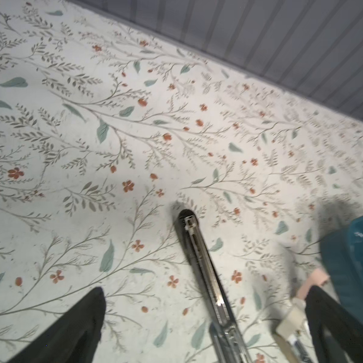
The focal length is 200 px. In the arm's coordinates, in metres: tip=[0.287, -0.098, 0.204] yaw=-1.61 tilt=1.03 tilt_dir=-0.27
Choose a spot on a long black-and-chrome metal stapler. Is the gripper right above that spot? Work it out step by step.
Long black-and-chrome metal stapler: at (199, 248)
Going straight down, the gripper lands at: (146, 304)
Error right in the picture: about 0.054 m
Error up in the picture: about 0.058 m
Picture right, in the arm's axes = (cos(yaw), sin(yaw)) = (cos(-1.61), sin(-1.61)) = (-0.039, -0.999)
Picture up, in the arm's axes = (-sin(yaw), cos(yaw)) = (0.999, -0.039)
Move = error right * picture right + error up * picture up = 0.054 * (-0.039, -0.999) + 0.058 * (0.999, -0.039) = (0.056, -0.056) m
Goal = tip + move = (0.287, -0.098) + (0.056, -0.056) = (0.343, -0.154) m
Length of the move = sqrt(0.056^2 + (-0.056)^2) = 0.079 m
Lined up (within 0.02 m)? 0.079 >= 0.02, so no
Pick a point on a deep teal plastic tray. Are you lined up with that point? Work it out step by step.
Deep teal plastic tray: at (338, 264)
Going straight down, the gripper lands at: (146, 304)
Error right in the picture: about 0.289 m
Error up in the picture: about 0.051 m
Picture right, in the arm's axes = (cos(yaw), sin(yaw)) = (cos(-1.61), sin(-1.61)) = (-0.039, -0.999)
Picture up, in the arm's axes = (-sin(yaw), cos(yaw)) = (0.999, -0.039)
Move = error right * picture right + error up * picture up = 0.289 * (-0.039, -0.999) + 0.051 * (0.999, -0.039) = (0.040, -0.291) m
Goal = tip + move = (0.287, -0.098) + (0.040, -0.291) = (0.327, -0.389) m
Length of the move = sqrt(0.040^2 + (-0.291)^2) = 0.294 m
Lined up (within 0.02 m)? 0.294 >= 0.02, so no
